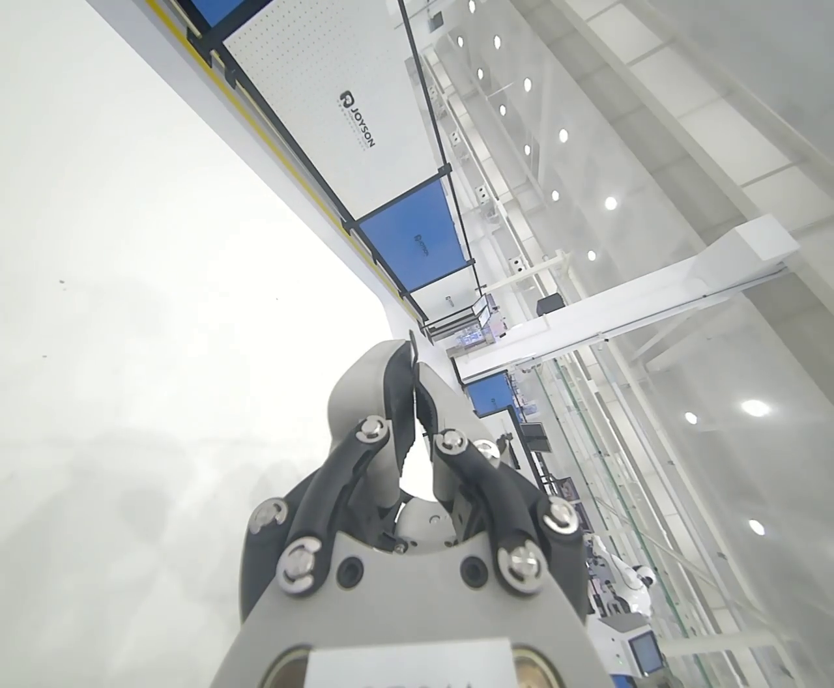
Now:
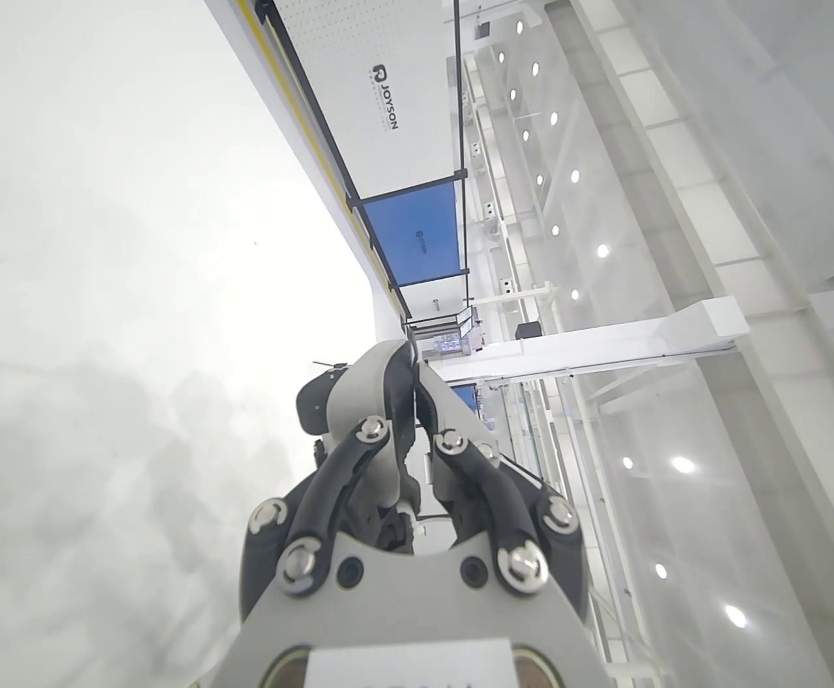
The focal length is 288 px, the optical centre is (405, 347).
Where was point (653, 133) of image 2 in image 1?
[638, 68]
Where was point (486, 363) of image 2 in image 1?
[513, 347]
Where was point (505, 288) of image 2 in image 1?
[516, 267]
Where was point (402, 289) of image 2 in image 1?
[414, 294]
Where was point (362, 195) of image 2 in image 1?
[356, 216]
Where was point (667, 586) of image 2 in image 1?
[769, 543]
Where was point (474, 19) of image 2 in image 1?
[425, 13]
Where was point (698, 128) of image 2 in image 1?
[685, 50]
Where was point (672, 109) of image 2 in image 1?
[652, 37]
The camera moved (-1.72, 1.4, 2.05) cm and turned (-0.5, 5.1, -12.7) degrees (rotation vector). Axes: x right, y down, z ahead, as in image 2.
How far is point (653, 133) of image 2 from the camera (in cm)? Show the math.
Same point in image 1: (638, 68)
Lens distortion: small
With the camera's turn undone = (638, 68) rotated by (0.5, -5.1, 12.7) degrees = (651, 135)
Parallax in x = 651 - 653 = -2 px, too small to triangulate
Depth by eye ~ 265.0 cm
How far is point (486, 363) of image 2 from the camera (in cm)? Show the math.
Same point in image 1: (513, 347)
Lens distortion: small
With the camera's turn undone = (513, 347) rotated by (0.5, -5.1, 12.7) degrees = (483, 365)
Parallax in x = 483 - 486 = -3 px, too small to triangulate
Depth by eye ~ 300.2 cm
